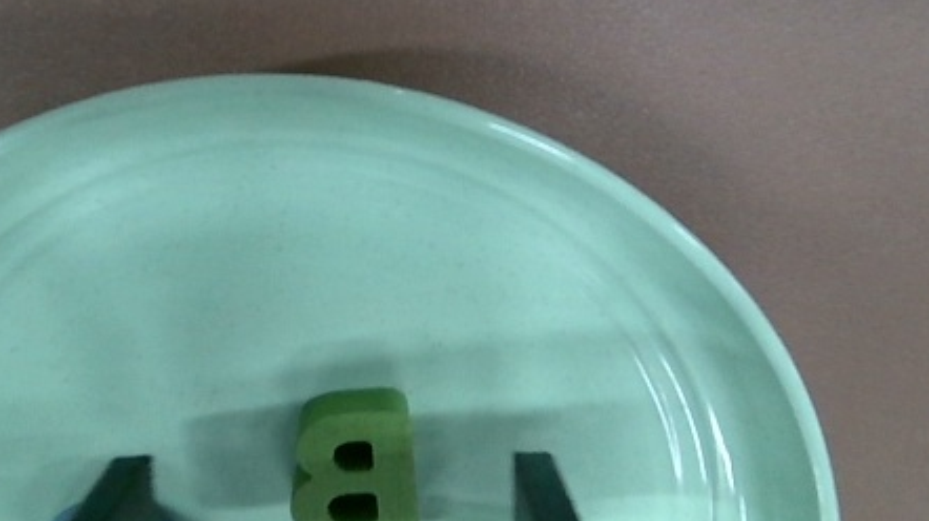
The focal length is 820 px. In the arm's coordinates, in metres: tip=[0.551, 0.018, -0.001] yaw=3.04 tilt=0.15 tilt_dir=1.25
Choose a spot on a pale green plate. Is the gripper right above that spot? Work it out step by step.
Pale green plate: at (154, 267)
Going straight down, the gripper lands at: (331, 484)
Offset right in the image ~ -0.031 m
Offset up in the image ~ 0.047 m
Image right, in the arm's axes = (cos(yaw), sin(yaw)) = (cos(3.04), sin(3.04)) = (-0.995, 0.101)
Image up, in the arm's axes = (-sin(yaw), cos(yaw)) = (-0.101, -0.995)
Move = offset right * image right + offset up * image up = -0.031 * (-0.995, 0.101) + 0.047 * (-0.101, -0.995) = (0.026, -0.050) m
New position = tip + move = (0.551, 0.018) + (0.026, -0.050) = (0.577, -0.032) m
Length of the move = sqrt(0.026**2 + (-0.050)**2) = 0.056 m
Lined up (within 0.02 m)? 0.056 >= 0.02, so no
